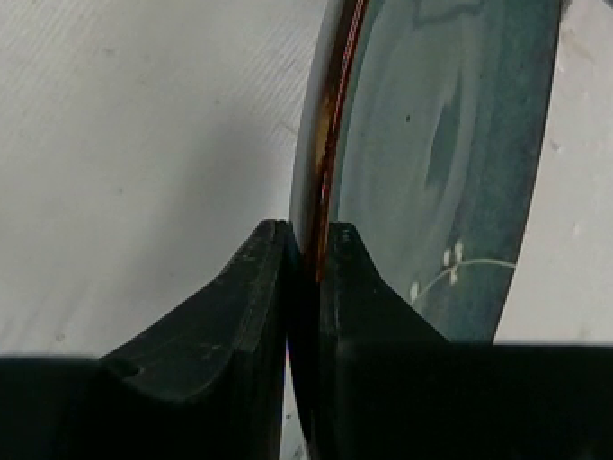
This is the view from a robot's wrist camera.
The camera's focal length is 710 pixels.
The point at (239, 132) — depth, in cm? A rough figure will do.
42 cm.
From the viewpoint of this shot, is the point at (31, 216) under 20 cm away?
No.
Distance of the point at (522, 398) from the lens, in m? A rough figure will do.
0.03 m.
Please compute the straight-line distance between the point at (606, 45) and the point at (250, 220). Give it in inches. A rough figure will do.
12 in.
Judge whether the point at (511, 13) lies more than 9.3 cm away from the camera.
Yes.
